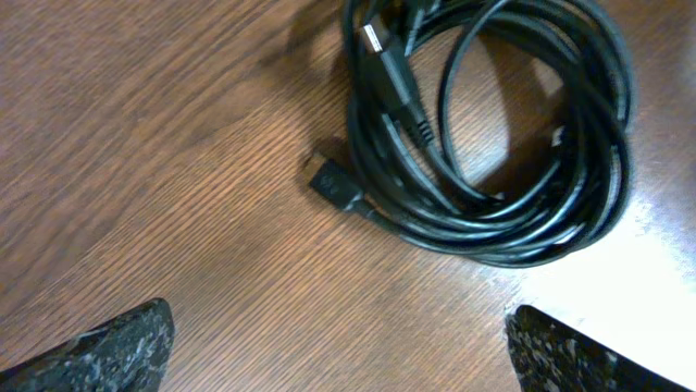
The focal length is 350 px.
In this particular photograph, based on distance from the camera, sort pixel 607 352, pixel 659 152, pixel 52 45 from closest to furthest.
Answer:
pixel 607 352 → pixel 52 45 → pixel 659 152

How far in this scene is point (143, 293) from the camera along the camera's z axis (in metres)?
0.147

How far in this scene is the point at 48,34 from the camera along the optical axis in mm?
139

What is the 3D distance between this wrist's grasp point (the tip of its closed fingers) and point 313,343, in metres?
0.075

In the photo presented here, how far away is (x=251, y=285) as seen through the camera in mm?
155

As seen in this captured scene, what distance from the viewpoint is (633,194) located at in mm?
189

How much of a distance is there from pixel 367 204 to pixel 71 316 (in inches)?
5.10

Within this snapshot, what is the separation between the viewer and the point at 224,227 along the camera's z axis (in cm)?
15.2

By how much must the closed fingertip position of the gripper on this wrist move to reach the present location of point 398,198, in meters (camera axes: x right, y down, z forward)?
(0.020, -0.033, 0.043)

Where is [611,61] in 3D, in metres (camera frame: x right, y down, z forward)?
(0.113, -0.058, 0.150)

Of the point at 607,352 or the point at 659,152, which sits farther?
the point at 659,152

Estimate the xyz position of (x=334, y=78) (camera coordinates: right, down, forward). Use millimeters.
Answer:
(-7, -53, 159)

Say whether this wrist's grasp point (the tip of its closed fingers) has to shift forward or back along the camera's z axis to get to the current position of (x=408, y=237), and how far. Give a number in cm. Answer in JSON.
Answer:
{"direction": "forward", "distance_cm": 5.0}

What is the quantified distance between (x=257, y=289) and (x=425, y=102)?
0.115 m

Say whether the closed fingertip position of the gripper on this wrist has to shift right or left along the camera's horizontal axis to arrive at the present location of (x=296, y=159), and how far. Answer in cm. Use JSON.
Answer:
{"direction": "left", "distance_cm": 2.2}

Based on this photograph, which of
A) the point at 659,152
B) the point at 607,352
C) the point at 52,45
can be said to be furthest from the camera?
the point at 659,152

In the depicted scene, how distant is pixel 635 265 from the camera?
0.191m

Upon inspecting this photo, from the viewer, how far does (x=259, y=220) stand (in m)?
0.155

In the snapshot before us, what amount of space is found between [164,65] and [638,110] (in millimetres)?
237

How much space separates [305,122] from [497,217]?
0.304ft

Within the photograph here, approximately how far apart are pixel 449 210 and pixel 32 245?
170 mm

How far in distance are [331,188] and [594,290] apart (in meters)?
0.153

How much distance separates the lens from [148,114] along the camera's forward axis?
0.478ft

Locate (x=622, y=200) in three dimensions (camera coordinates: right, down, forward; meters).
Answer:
(0.119, 0.002, 0.152)

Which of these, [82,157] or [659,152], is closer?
[82,157]

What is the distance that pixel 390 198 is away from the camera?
0.458 ft

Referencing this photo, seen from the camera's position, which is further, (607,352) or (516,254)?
(516,254)
